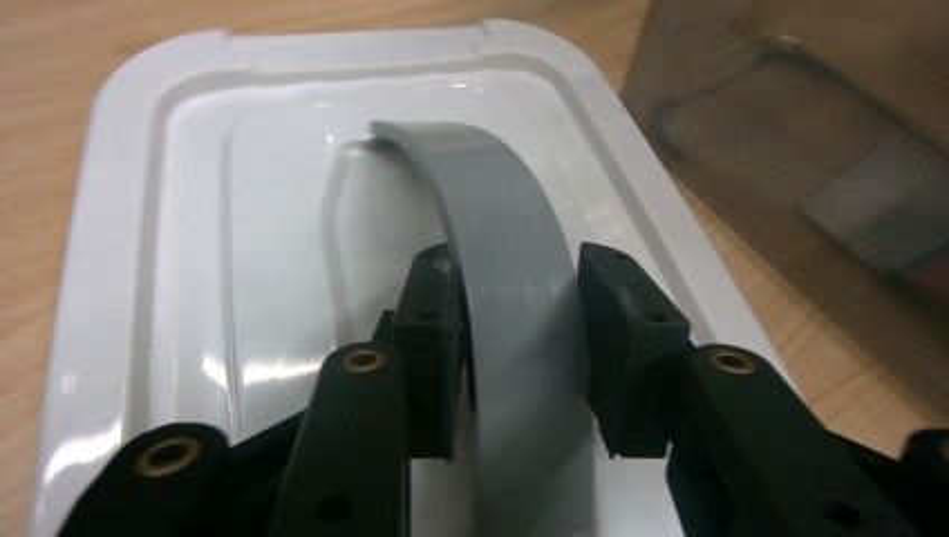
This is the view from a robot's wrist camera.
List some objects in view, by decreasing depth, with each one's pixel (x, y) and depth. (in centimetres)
- clear plastic container: [818, 130]; 19.9 cm
- white plastic lid: [236, 224]; 14.7 cm

